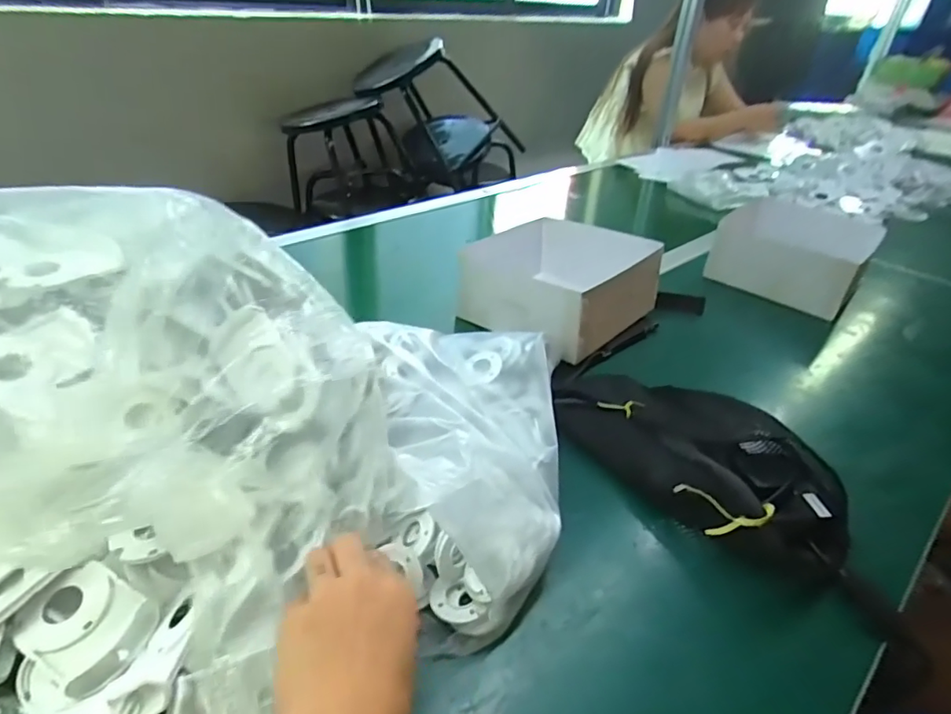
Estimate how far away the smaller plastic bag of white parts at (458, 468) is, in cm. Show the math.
Edge pixels: (426, 328), (473, 653)
True size ≈ 29.4 cm
Apparent size = √((473 − 426)² + (653 − 328)²) = 328 px
Focal length ≈ 550 px
Depth = focal length × true size / apparent size = 550 × 29.4 / 328 = 49.3 cm
